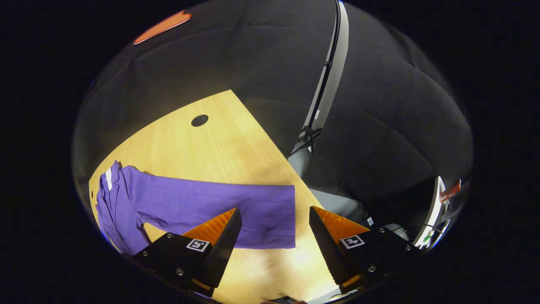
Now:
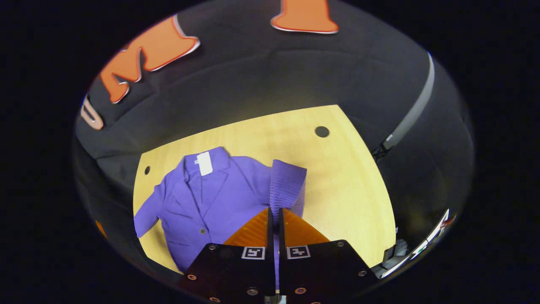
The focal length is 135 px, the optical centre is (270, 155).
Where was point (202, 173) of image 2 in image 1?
[109, 188]
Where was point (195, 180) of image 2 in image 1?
[107, 195]
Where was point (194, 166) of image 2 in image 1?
[105, 183]
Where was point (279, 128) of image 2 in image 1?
[159, 130]
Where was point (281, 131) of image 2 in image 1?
[160, 132]
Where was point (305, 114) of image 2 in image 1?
[189, 108]
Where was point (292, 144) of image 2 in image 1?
[165, 143]
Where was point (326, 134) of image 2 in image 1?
[204, 122]
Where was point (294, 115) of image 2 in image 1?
[177, 113]
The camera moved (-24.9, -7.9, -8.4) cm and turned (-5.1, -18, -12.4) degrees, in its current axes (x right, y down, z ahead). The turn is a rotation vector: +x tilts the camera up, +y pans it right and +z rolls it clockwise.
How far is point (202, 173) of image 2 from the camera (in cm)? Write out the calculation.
Same point in image 1: (109, 188)
Lens distortion: too large to triangulate
Estimated depth ≈ 42.4 cm
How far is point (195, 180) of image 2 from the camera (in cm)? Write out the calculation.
Same point in image 1: (107, 195)
Lens distortion: too large to triangulate
Estimated depth ≈ 41.4 cm
